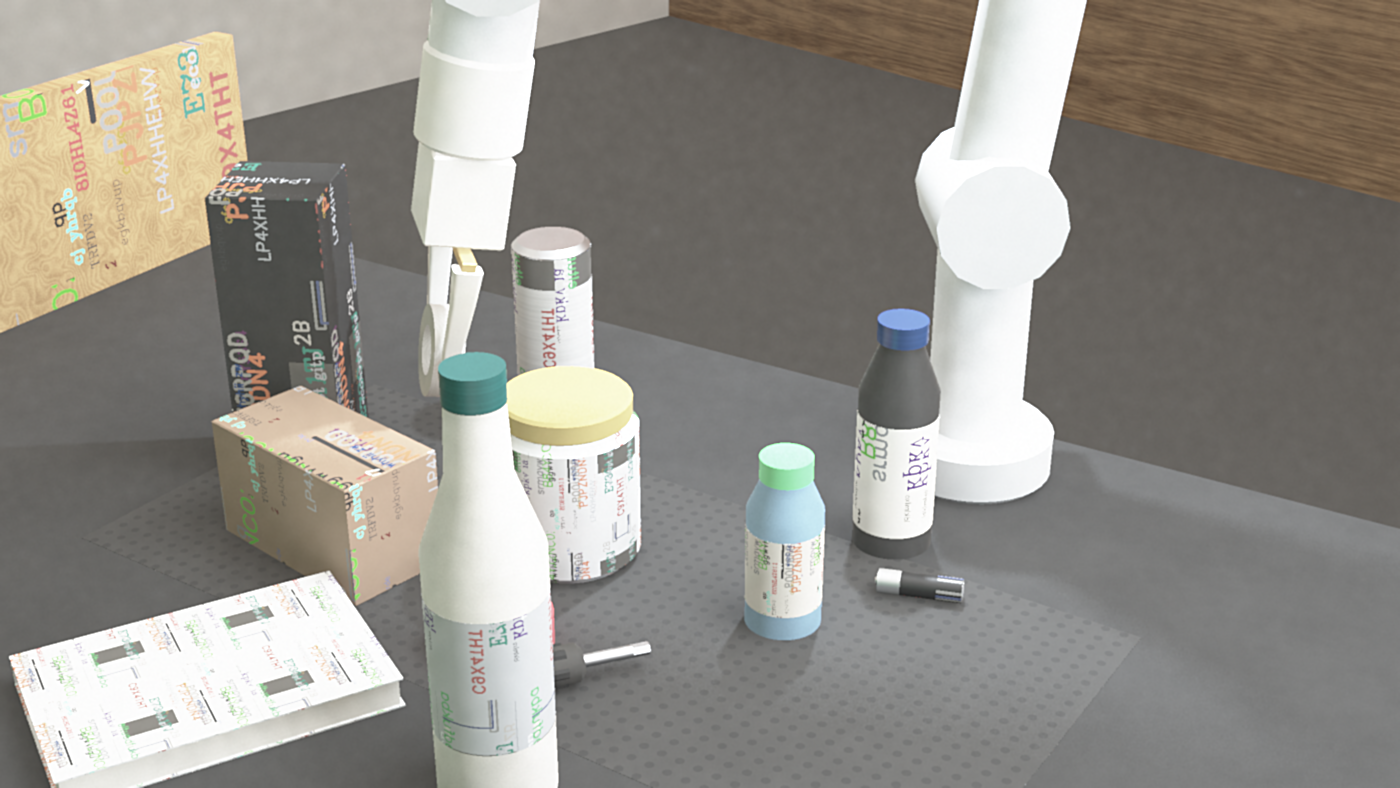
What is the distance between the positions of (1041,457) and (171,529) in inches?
21.80

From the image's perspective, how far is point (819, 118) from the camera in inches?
165.08

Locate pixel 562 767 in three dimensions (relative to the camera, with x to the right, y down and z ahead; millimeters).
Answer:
(-70, 189, 896)

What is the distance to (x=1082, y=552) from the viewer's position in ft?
3.55

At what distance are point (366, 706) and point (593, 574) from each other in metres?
0.17

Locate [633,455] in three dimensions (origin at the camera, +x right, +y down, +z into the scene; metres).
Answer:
(-0.039, 0.036, 1.037)

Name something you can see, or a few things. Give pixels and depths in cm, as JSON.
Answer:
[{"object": "bottle", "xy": [784, 546], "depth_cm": 97.0}, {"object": "book", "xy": [203, 685], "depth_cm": 92.7}]

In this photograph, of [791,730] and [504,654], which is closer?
[504,654]

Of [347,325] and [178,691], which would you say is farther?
[347,325]

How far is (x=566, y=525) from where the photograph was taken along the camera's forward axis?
1026mm

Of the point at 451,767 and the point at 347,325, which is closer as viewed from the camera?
the point at 451,767

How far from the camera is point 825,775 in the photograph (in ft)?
2.92

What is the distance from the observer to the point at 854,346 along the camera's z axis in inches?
119.41

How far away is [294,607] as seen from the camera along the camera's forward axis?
3.261 ft

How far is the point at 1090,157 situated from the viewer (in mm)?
3937

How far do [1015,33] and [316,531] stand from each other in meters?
0.50

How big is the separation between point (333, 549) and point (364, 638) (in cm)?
7.7

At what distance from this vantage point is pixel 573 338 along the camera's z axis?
119.6 cm
